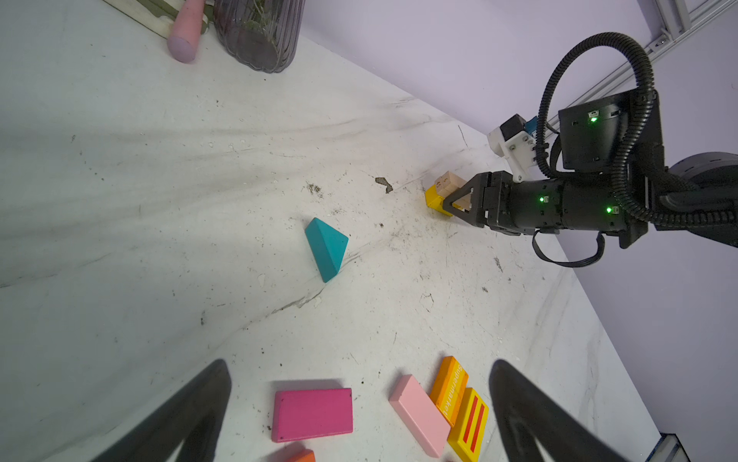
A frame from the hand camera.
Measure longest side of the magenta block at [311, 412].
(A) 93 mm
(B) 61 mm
(B) 61 mm
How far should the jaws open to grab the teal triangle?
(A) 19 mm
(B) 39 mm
(B) 39 mm
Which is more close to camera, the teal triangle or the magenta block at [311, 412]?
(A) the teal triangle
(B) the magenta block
(B) the magenta block
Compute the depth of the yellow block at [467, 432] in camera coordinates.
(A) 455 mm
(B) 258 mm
(B) 258 mm
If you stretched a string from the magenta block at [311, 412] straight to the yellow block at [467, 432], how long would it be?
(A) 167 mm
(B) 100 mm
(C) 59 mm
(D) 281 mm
(A) 167 mm
